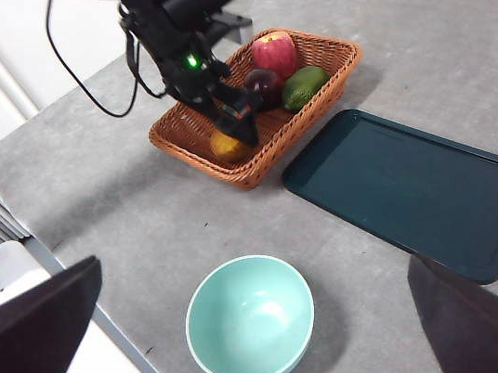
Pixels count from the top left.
fingertips to the bowl at <250, 312> along approach axis = 24.0 centimeters
estimated depth of the dark tray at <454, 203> = 46.3 centimeters
lateral and vertical fingertip move to the bowl at <250, 312> = left 0.5 centimeters and down 21.9 centimeters
lateral correction for the dark tray = right
